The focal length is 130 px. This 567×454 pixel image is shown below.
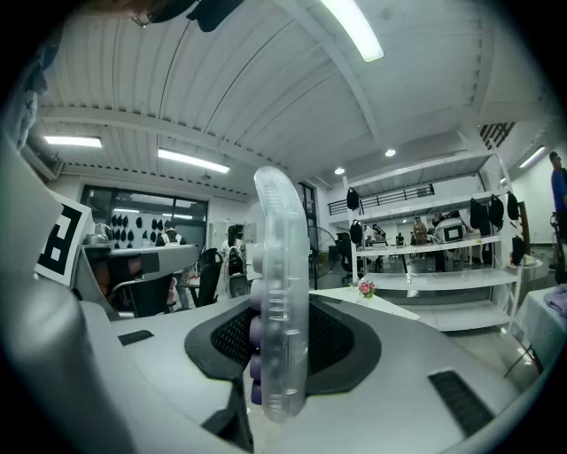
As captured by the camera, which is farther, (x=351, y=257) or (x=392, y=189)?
(x=351, y=257)

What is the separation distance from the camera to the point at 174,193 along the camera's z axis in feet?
9.652

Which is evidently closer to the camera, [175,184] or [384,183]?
[384,183]

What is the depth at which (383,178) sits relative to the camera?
1.275 m

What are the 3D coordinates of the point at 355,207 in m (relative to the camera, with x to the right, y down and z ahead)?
(0.844, -0.252, 1.470)

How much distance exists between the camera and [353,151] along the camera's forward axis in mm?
2015

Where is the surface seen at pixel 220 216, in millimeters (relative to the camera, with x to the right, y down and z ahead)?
(-1863, -357, 3651)

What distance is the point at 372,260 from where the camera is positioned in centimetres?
213.9

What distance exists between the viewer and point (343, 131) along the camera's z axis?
5.846ft

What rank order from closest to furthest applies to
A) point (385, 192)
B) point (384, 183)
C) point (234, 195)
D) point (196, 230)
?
1. point (384, 183)
2. point (385, 192)
3. point (196, 230)
4. point (234, 195)

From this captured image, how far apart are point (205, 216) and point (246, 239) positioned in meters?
1.419

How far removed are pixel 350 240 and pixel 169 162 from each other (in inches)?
159.69

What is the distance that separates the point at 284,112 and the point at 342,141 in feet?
3.765

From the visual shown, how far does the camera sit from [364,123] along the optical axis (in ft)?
5.103

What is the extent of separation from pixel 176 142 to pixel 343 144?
9.570ft

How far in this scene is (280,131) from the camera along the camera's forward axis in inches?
71.59

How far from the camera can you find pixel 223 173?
2.856 m
